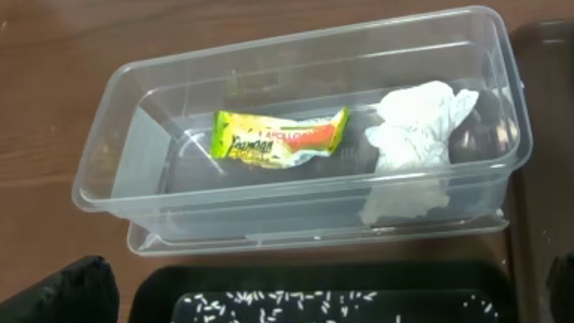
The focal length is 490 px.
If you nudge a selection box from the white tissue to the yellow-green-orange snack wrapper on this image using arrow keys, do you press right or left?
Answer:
left
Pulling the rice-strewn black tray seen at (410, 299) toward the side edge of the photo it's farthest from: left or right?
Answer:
left
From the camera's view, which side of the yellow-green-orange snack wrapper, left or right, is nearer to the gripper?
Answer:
right
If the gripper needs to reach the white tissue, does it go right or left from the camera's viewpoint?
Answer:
right
